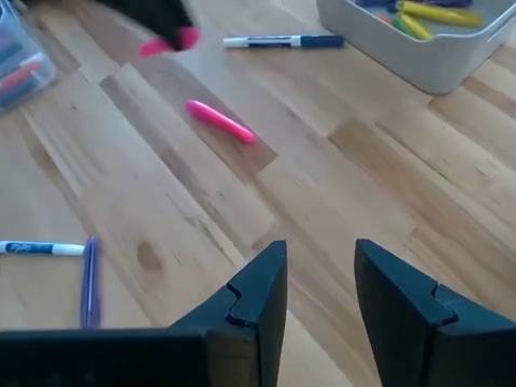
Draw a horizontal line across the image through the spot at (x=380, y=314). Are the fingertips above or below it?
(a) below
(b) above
(b) above
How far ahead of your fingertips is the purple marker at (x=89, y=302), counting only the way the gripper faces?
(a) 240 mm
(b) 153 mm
(b) 153 mm
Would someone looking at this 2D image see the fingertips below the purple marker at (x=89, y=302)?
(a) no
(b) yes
(a) no
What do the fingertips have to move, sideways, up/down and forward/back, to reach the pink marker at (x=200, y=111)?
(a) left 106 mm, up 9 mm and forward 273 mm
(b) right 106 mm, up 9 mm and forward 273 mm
(a) left 106 mm, up 9 mm and forward 273 mm
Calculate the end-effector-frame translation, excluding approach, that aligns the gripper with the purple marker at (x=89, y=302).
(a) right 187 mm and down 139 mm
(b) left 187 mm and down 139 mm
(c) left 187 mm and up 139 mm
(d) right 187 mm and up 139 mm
(b) left 187 mm and down 139 mm
